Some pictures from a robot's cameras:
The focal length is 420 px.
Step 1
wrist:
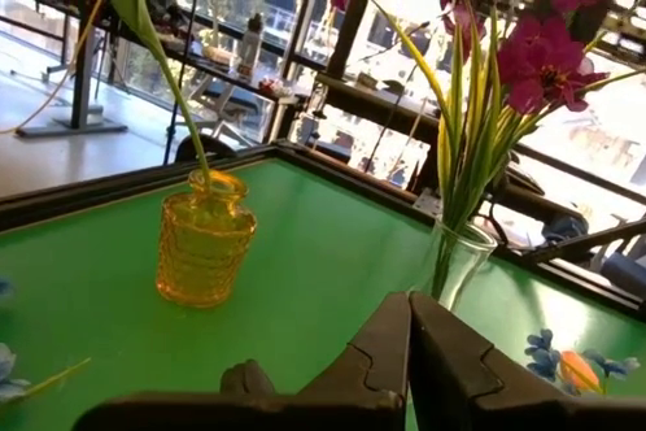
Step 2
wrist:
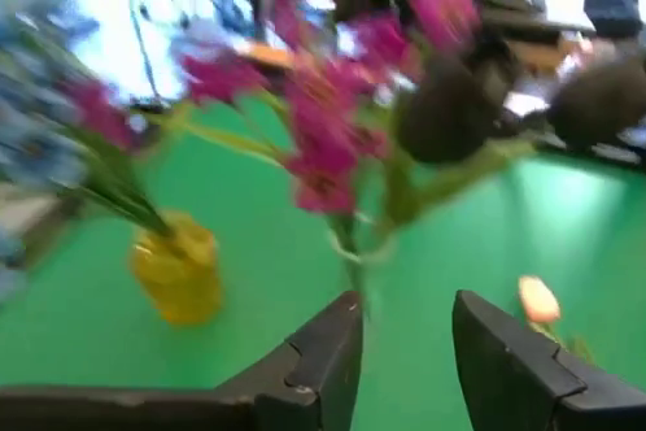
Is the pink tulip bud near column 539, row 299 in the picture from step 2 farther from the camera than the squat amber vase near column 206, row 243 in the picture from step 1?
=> yes
